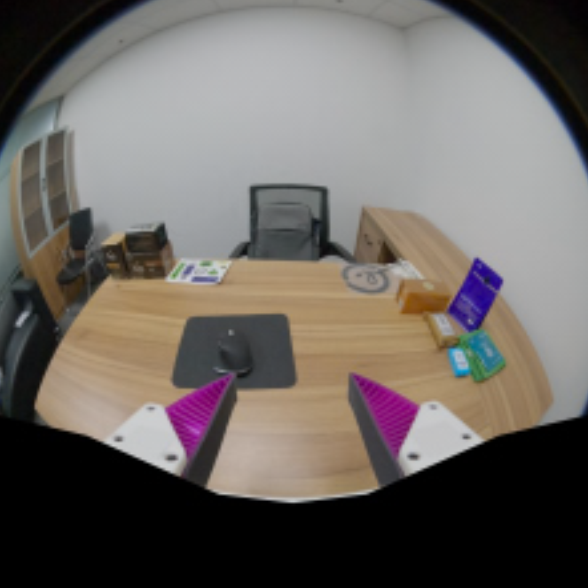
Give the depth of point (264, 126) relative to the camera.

~1383 millimetres.

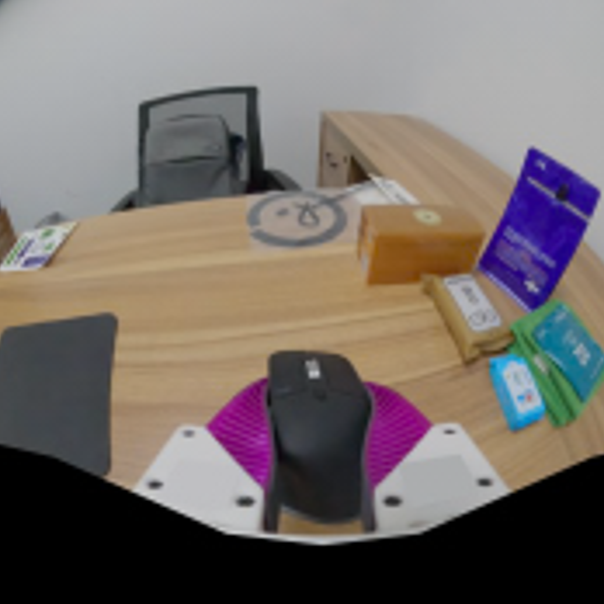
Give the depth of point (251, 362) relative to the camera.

~295 millimetres.

